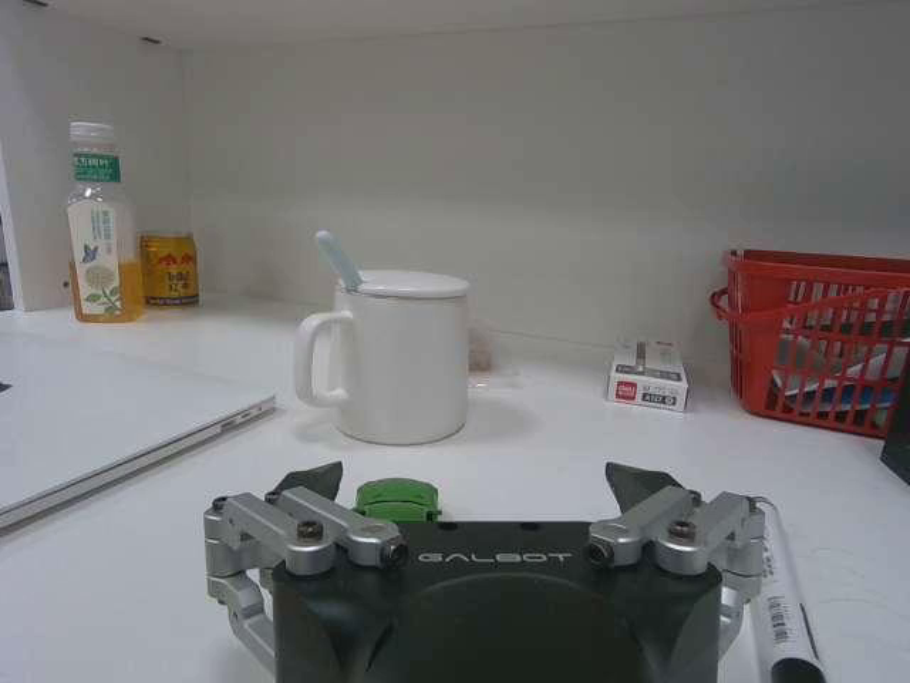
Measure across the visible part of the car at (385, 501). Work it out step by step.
Actual size ~ 3.7 cm
Edges: (354, 501), (438, 501)
Size in the image = 438 - 354 = 84 px
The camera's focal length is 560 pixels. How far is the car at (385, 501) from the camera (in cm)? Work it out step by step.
Distance from the camera = focal length * actual size / size in the image = 560 * 3.7 / 84 = 24.7 cm
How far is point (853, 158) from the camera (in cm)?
48.9
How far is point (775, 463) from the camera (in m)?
0.34
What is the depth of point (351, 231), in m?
0.71
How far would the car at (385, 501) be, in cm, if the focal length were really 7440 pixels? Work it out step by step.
Distance from the camera = focal length * actual size / size in the image = 7440 * 3.7 / 84 = 327.7 cm
